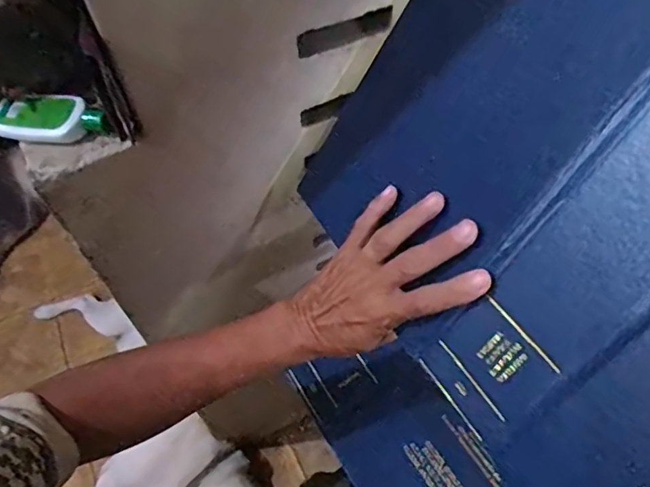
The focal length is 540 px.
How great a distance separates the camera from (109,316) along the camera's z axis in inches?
55.71

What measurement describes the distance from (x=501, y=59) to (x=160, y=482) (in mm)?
1011

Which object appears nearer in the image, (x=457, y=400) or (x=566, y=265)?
(x=566, y=265)

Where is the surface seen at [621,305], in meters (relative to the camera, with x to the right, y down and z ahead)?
(0.169, 0.036, 0.315)

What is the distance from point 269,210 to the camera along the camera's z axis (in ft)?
2.038

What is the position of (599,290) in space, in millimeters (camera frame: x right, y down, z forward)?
(161, 28, 324)

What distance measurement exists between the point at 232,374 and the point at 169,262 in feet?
0.629

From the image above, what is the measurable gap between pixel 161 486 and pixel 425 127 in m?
0.935

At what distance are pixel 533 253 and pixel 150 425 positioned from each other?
0.326m

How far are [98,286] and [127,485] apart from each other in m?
0.634

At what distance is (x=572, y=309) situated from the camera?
0.335 metres

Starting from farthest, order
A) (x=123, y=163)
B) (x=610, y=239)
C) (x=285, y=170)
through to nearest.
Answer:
(x=285, y=170)
(x=123, y=163)
(x=610, y=239)

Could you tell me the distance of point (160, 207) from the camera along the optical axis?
1.747 feet

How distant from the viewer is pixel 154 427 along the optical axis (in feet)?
1.456

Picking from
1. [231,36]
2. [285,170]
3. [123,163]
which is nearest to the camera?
[231,36]

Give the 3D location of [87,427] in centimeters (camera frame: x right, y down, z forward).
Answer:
(-18.4, 14.3, 40.9)

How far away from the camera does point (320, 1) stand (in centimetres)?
45.0

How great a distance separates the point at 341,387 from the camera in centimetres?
60.3

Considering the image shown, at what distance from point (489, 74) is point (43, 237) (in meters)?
1.503

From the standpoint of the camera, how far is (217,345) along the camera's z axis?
0.453 m

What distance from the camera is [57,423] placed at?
0.386m

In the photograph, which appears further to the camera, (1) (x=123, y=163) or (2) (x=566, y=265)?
(1) (x=123, y=163)

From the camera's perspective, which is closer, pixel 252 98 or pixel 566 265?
pixel 566 265
